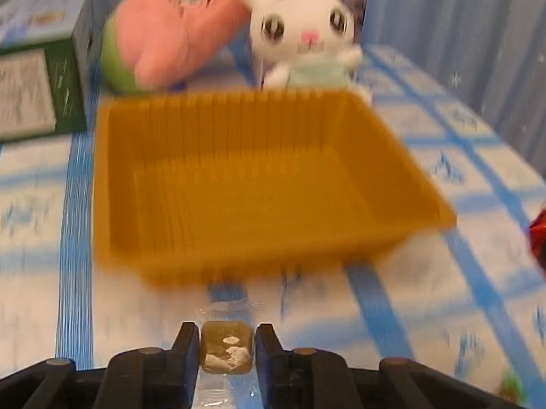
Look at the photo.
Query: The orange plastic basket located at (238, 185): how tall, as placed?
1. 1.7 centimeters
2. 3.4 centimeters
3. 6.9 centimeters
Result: 3. 6.9 centimeters
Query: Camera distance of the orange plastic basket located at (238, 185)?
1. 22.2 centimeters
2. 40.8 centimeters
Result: 2. 40.8 centimeters
